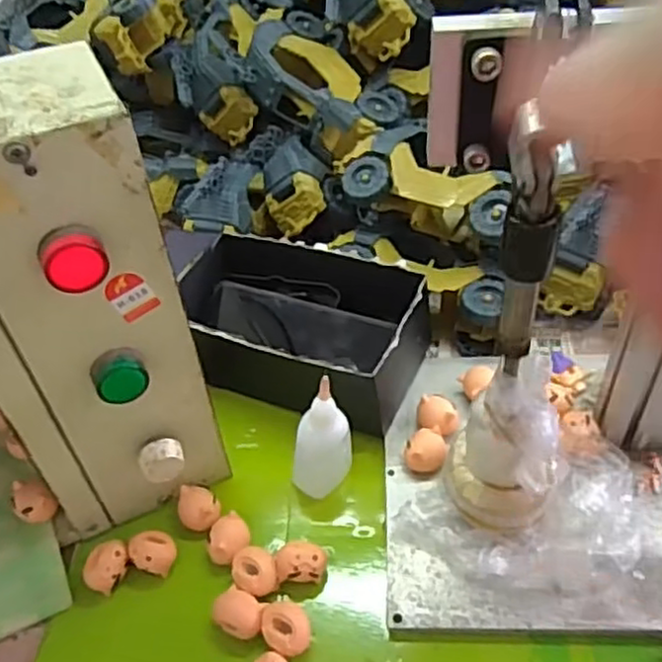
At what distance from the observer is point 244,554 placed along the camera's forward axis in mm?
433

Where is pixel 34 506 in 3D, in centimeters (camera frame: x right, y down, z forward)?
(-18.9, 11.2, 45.1)

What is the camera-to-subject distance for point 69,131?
0.286 m

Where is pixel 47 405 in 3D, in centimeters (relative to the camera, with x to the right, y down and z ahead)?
(-15.1, 4.0, 37.7)

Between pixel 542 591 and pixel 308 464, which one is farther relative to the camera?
pixel 308 464

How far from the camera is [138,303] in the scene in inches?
14.19

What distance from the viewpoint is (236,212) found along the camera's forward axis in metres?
0.592

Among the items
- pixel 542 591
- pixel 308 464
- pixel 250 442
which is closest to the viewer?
pixel 542 591

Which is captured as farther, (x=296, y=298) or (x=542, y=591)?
(x=296, y=298)

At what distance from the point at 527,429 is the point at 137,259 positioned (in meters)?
0.214

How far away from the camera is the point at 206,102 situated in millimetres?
648

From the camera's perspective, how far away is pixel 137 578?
1.468ft

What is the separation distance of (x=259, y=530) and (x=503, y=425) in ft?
0.675

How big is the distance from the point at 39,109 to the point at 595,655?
1.320 feet

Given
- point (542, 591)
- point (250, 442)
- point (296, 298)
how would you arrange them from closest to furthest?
1. point (542, 591)
2. point (250, 442)
3. point (296, 298)

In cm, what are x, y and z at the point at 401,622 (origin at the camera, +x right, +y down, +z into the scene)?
(4.1, 16.9, 41.2)

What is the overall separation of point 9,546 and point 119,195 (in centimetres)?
26.7

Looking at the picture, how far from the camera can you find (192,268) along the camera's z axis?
554 millimetres

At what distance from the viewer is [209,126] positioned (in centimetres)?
66.5

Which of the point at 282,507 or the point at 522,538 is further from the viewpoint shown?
the point at 282,507

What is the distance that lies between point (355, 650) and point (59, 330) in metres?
0.243

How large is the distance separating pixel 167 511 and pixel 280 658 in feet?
0.448

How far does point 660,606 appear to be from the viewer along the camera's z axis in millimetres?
410
